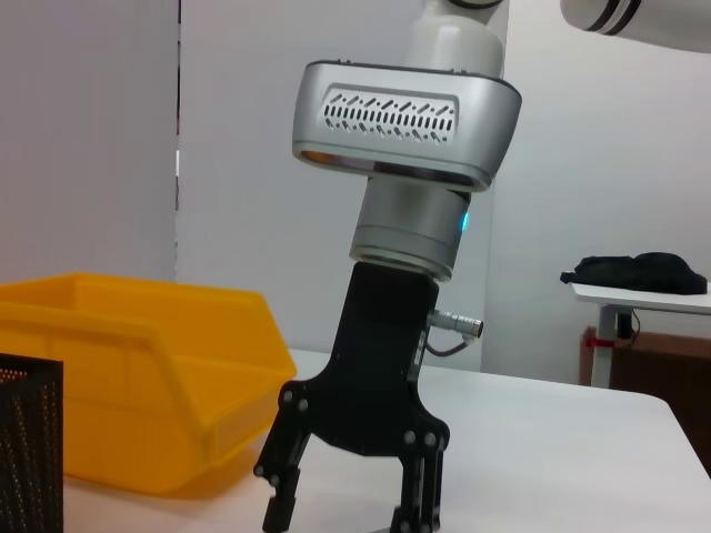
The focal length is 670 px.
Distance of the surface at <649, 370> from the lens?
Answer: 7.6 feet
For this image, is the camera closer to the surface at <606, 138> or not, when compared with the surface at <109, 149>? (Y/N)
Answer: N
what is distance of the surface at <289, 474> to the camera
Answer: 1.2 feet
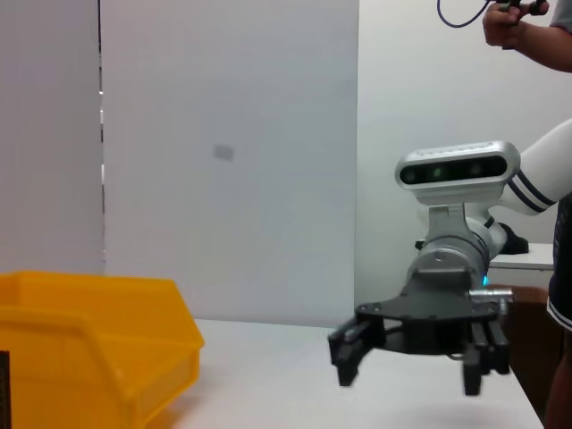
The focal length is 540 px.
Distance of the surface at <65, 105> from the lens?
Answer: 2.5 feet
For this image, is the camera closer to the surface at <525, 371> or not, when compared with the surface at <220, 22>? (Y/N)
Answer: N
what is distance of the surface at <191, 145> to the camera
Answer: 2.7 feet
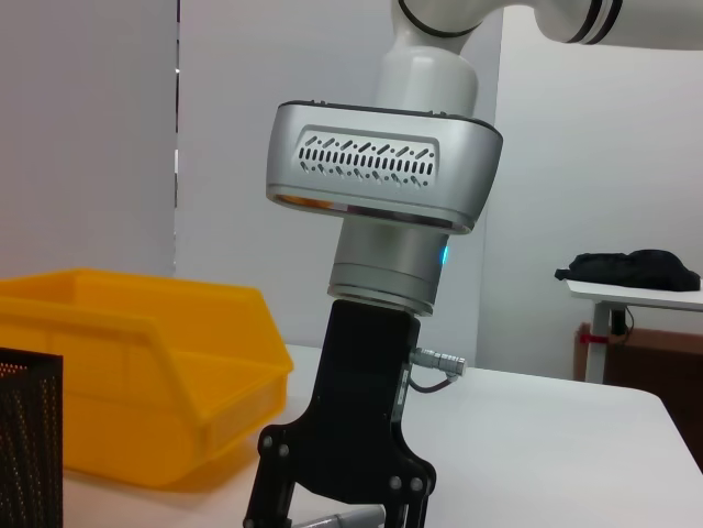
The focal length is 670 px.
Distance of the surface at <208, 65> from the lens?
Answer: 2.7 feet
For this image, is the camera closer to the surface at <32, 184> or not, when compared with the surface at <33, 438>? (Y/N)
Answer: N
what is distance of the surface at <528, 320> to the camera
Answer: 8.7 feet
